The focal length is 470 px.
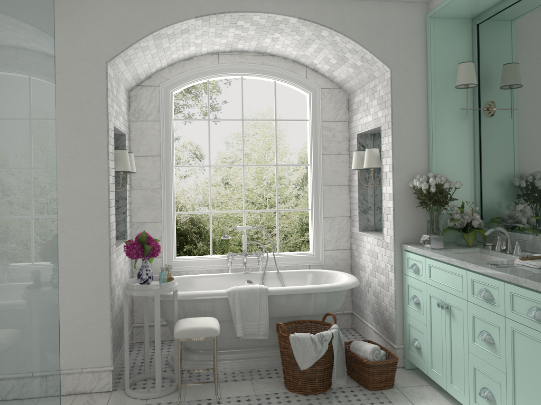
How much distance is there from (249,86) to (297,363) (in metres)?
7.66

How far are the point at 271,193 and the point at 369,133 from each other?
553 centimetres

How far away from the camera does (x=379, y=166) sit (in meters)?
4.61

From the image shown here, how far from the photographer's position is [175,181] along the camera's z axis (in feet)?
33.4

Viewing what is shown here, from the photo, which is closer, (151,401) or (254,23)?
(151,401)

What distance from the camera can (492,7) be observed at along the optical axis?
4.05m

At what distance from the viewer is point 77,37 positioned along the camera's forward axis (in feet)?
12.7

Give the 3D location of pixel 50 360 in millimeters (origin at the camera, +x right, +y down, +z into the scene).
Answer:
(-1194, 967, 2545)

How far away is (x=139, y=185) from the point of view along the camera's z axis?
512 centimetres

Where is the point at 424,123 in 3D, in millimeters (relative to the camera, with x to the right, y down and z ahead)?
(1429, -550, 4343)

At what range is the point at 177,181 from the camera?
401 inches

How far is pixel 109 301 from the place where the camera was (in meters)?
3.90

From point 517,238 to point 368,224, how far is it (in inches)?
66.9

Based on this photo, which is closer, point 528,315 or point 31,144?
point 31,144

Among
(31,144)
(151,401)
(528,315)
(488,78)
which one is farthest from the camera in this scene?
(488,78)

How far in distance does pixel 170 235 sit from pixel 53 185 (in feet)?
8.48

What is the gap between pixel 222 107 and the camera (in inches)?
407

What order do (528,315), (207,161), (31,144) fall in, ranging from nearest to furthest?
(31,144), (528,315), (207,161)

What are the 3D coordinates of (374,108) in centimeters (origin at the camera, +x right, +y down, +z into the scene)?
(105, -74, 469)

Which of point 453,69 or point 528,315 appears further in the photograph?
point 453,69

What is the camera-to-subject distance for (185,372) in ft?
12.9

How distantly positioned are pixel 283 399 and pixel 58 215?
92.5 inches

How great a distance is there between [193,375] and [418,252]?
2266 mm
